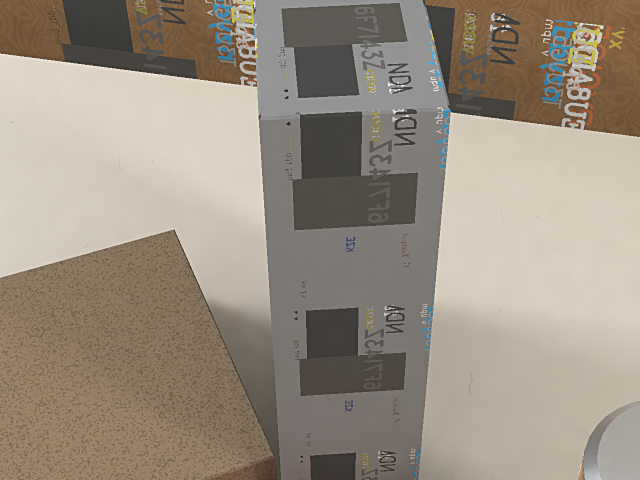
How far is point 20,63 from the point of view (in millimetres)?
755

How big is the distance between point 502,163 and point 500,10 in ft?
0.316

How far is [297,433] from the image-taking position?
0.446 metres

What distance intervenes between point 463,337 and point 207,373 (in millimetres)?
145

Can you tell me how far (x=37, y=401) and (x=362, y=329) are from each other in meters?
0.170

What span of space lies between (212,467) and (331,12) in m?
0.201

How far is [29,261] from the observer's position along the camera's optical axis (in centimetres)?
62.6

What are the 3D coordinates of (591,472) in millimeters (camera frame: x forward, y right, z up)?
(384, 91, -78)

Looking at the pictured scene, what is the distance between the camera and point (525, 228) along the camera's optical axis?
64.0cm

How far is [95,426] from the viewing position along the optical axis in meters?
0.488

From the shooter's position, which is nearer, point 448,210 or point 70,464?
point 70,464

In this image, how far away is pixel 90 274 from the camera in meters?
0.551

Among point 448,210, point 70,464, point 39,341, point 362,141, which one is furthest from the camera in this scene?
point 448,210

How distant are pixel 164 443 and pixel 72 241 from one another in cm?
19.1

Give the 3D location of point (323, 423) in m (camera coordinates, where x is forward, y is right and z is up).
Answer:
(0.443, 0.001, -0.071)

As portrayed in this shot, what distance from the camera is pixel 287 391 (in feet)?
1.401

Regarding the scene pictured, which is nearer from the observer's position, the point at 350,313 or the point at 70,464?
the point at 350,313

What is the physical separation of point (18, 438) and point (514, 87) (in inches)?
15.74

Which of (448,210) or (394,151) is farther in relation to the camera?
(448,210)

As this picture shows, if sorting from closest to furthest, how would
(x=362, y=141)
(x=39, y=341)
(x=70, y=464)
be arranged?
(x=362, y=141) < (x=70, y=464) < (x=39, y=341)

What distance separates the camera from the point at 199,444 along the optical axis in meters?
0.480

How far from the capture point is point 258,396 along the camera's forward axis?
55.9 centimetres

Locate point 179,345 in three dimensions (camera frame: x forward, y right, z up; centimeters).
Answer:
(51.9, -6.4, -4.8)
